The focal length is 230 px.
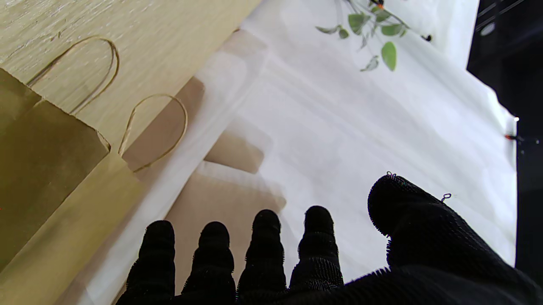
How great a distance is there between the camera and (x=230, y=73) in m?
0.657

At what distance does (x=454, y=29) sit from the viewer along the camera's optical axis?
1427 mm

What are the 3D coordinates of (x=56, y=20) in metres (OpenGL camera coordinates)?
(-0.167, 0.109, -0.184)

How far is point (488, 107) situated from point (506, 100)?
292.3cm

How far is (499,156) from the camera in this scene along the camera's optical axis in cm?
86.8

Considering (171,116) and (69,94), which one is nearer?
(69,94)

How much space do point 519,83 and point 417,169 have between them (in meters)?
3.570

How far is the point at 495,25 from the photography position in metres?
3.440

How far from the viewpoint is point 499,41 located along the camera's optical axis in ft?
10.737

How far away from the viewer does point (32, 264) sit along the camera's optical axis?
0.148m

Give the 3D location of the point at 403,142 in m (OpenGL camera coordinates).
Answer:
(0.465, 0.040, -0.764)

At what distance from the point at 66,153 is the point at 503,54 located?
15.711 feet

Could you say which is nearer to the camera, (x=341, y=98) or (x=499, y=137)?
(x=341, y=98)

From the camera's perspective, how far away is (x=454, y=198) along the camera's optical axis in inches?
29.69

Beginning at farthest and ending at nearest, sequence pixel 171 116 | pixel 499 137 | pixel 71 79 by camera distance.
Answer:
pixel 499 137 > pixel 171 116 > pixel 71 79

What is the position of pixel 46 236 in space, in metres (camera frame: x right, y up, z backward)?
(-0.134, -0.051, -0.141)

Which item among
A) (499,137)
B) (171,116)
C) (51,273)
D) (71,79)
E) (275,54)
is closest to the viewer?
(51,273)

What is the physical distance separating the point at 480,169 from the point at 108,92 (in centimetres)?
112.1

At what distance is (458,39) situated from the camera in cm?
141.7

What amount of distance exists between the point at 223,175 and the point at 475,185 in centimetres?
86.5

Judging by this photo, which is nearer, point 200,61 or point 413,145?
point 200,61

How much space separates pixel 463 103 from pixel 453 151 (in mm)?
244

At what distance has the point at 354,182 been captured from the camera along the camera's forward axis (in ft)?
2.213
